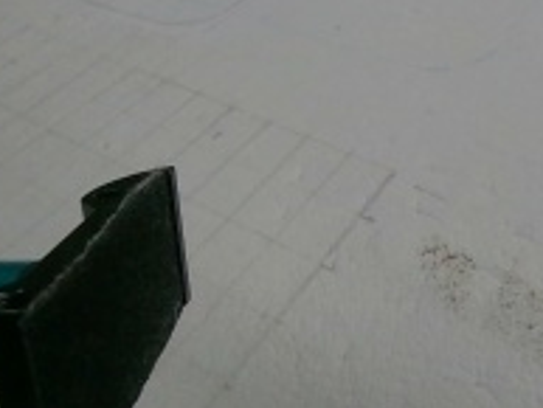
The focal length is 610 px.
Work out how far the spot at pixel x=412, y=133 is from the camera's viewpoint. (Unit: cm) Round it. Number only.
23
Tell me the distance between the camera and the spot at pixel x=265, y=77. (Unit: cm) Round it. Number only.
27
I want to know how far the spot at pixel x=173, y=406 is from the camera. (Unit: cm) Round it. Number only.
18
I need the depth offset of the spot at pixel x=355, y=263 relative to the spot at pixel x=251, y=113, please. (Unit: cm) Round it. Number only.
-6
